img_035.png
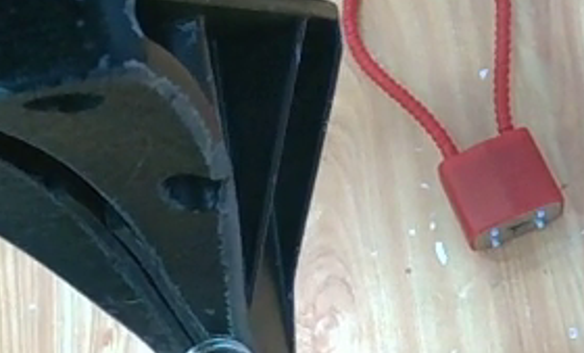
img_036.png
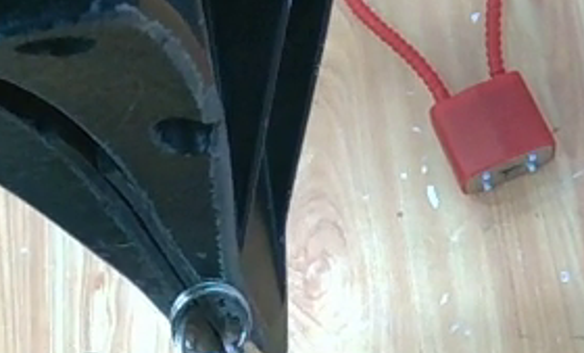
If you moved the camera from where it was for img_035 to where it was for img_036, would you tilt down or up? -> Down
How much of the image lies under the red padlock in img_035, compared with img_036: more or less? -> Less
